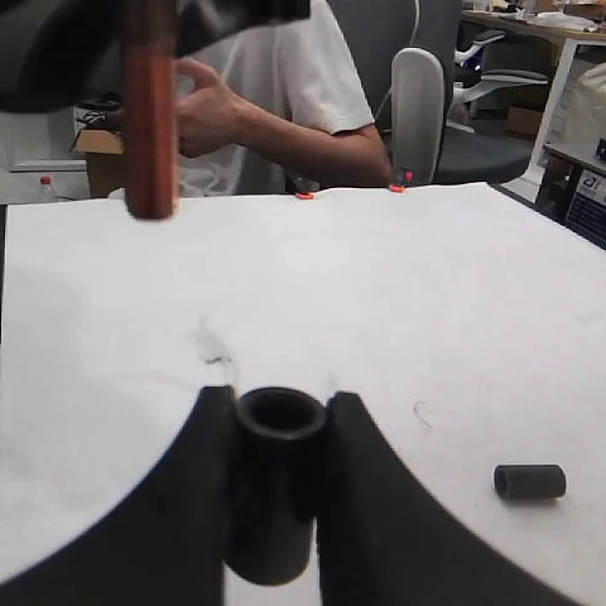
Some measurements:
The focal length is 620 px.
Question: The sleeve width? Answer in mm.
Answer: 18 millimeters

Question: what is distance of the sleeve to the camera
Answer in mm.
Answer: 334 millimeters

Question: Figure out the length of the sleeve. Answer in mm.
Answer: 38 millimeters

